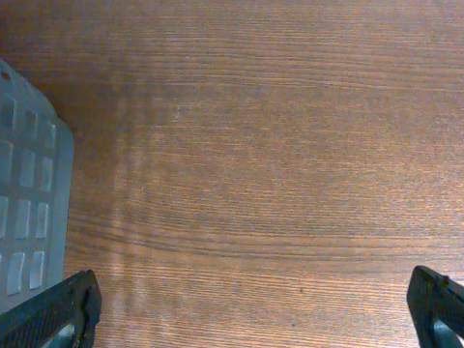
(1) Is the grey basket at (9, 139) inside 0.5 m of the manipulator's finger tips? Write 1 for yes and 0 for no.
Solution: 1
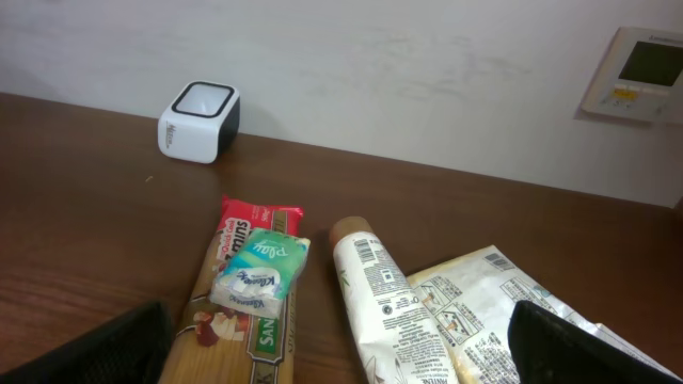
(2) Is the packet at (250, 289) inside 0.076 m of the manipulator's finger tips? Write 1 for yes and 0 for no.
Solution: 0
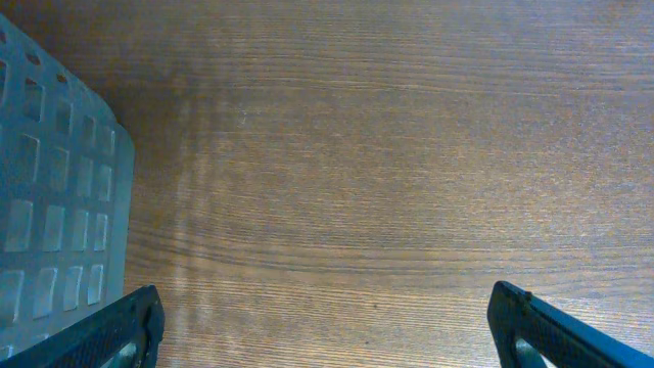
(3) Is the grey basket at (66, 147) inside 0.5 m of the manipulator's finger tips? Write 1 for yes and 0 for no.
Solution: 1
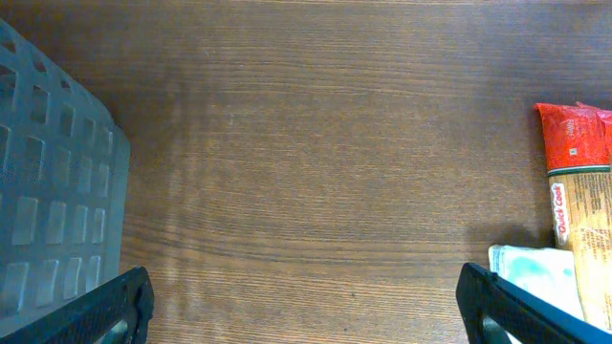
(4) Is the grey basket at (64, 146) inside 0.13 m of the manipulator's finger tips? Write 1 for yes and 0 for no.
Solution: 0
